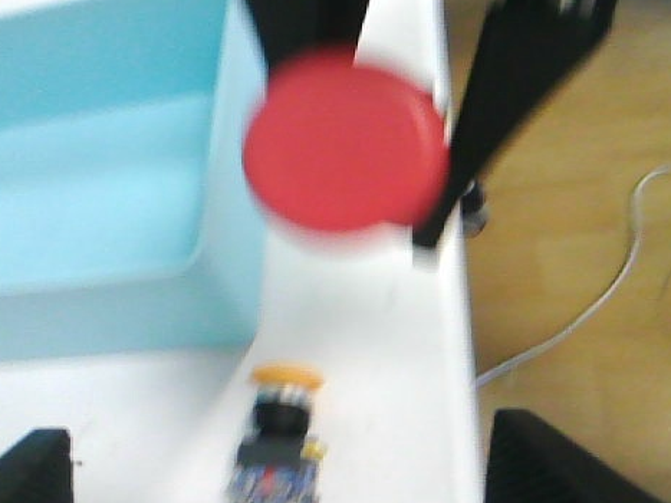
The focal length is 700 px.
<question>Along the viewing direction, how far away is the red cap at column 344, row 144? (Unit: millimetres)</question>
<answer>About 139 mm.</answer>
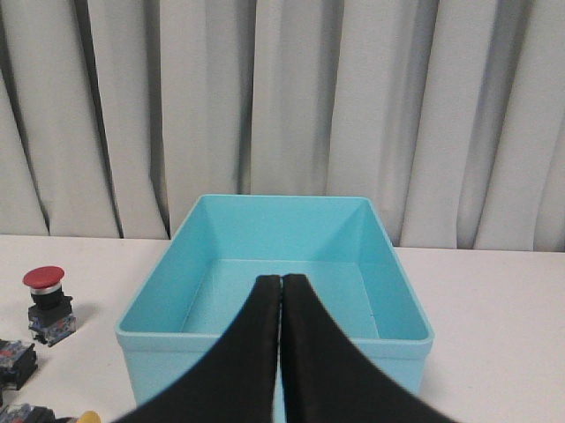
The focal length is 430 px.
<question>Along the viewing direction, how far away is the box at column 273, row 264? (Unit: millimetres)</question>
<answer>About 622 mm.</answer>
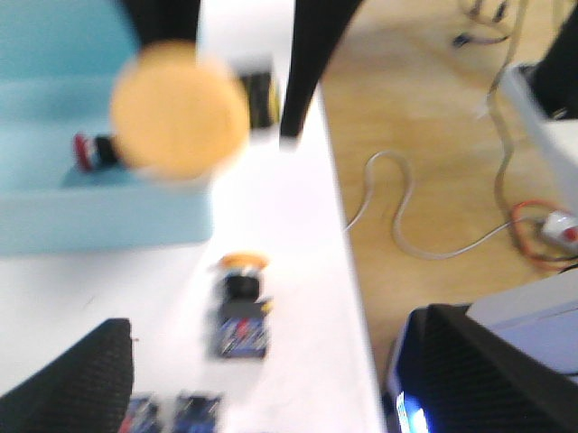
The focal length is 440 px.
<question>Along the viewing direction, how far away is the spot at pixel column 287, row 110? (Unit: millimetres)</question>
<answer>About 173 mm.</answer>
